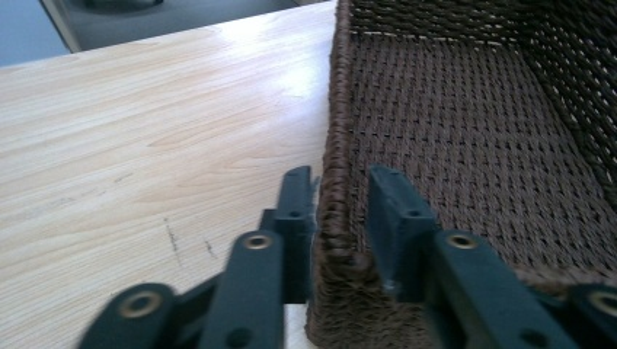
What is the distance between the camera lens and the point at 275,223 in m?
0.078

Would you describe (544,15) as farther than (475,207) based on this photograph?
Yes

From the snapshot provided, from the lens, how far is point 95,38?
1.377 meters

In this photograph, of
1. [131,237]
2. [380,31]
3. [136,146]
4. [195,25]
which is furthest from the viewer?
[195,25]

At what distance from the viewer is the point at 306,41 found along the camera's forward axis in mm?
409

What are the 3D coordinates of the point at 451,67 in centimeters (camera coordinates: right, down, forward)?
(16.7, -12.3, 36.2)

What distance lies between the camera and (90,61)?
0.344 meters

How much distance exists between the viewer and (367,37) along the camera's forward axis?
0.389 meters

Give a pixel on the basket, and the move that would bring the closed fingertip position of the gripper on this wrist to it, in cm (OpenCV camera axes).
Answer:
[466,124], offset (14.4, -5.5, 19.4)

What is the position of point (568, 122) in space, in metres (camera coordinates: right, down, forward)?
(0.258, -0.050, 0.308)

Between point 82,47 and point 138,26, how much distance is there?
26.1 centimetres

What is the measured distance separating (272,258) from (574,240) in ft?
0.864

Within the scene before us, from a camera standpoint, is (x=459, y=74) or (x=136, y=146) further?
(x=459, y=74)

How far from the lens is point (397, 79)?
34.3cm

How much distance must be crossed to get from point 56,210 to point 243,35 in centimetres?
28.9

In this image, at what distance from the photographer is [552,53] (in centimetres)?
34.5

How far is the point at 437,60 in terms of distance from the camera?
1.209ft

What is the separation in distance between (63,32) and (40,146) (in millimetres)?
1225
